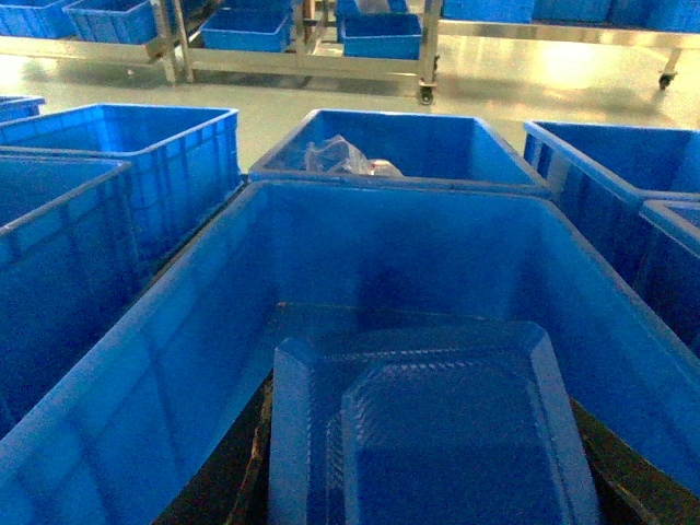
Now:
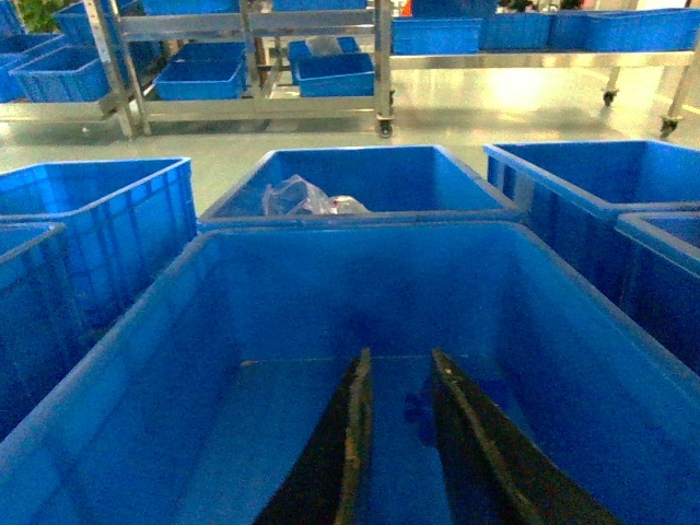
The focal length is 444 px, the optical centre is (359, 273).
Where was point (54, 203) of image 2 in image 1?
[108, 143]
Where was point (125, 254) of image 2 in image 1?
[176, 196]
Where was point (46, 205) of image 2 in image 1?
[102, 143]
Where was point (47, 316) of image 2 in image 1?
[112, 244]
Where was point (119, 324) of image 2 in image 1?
[189, 251]
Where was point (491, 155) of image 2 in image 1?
[530, 133]
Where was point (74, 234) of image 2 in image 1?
[137, 173]
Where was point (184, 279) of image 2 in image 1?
[239, 220]
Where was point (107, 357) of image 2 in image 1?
[182, 276]
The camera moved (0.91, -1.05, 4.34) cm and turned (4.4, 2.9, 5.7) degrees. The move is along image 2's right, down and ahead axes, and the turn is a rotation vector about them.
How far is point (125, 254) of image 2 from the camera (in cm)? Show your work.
In image 1: (176, 196)
Lens distortion: small
Without the rotation = (176, 196) rotated by (-4.4, -2.9, -5.7) degrees = (146, 249)
Shift in x = 146 − 125 = 21 px
Pixels from centre = 146 − 359 = -213 px
Depth = (focal length × move right − pixels from centre × move ahead) / shift = (444 × 0.91 − (-213) × 4.34) / 21 = (404.04 − (-924.42)) / 21 = 1328.46 / 21 = 63.3 cm
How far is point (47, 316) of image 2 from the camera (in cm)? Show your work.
In image 1: (112, 244)
Lens distortion: small
Without the rotation = (112, 244) rotated by (-4.4, -2.9, -5.7) degrees = (82, 304)
Shift in x = 82 − 47 = 35 px
Pixels from centre = 82 − 359 = -277 px
Depth = (focal length × move right − pixels from centre × move ahead) / shift = (444 × 0.91 − (-277) × 4.34) / 35 = (404.04 − (-1202.18)) / 35 = 1606.22 / 35 = 45.9 cm
